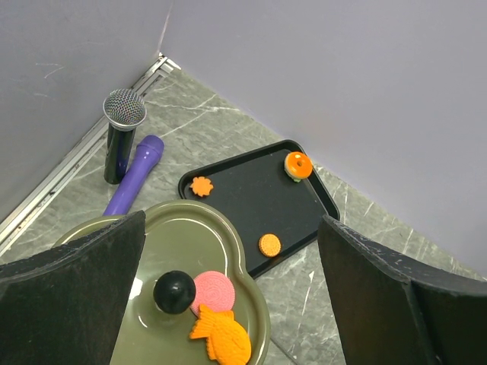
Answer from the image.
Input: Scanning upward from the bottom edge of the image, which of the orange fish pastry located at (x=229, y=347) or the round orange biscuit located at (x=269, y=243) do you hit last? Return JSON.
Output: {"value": "the round orange biscuit"}
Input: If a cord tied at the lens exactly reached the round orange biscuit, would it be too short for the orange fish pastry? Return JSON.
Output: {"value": "no"}
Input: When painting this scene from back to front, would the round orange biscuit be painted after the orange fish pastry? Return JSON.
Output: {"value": "no"}
